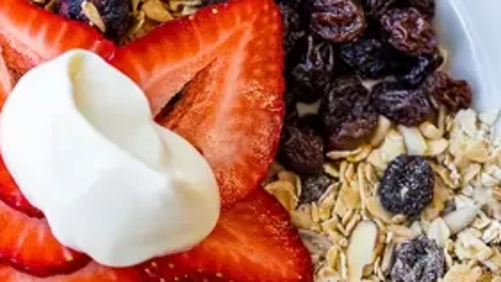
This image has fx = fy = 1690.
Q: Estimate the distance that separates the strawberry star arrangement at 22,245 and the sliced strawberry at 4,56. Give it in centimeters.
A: 3.9
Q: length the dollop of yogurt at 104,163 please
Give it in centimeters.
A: 4.7
